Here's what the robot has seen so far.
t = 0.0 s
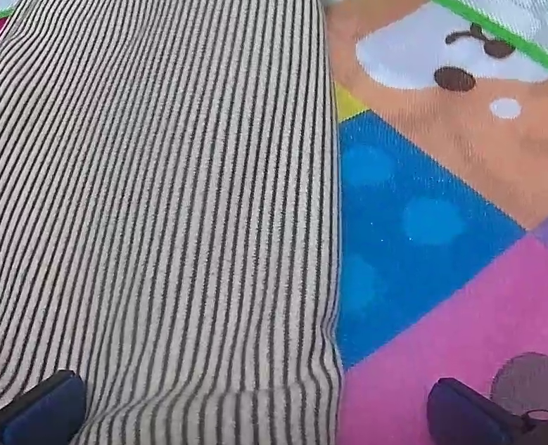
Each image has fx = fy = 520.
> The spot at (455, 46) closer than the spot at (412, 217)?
No.
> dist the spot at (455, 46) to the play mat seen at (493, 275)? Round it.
Around 6 inches.
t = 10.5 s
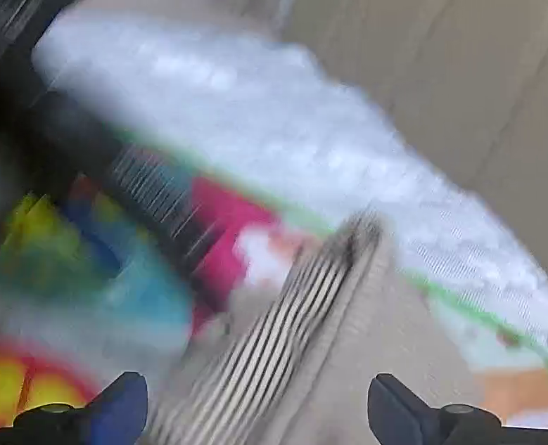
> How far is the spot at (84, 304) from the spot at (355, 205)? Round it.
Around 12 inches.
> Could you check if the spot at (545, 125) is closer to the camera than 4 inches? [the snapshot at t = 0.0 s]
No.
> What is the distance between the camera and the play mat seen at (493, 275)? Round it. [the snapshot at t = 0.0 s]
Around 7 inches.
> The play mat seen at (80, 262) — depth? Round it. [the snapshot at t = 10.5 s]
Around 13 inches.
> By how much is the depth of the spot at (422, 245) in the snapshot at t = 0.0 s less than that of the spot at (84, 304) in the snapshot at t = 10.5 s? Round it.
4 inches.
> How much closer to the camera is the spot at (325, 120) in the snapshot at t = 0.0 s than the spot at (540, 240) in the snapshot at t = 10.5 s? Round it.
14 inches.
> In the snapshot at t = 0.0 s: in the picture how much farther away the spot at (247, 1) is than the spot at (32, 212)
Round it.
Around 2 inches.
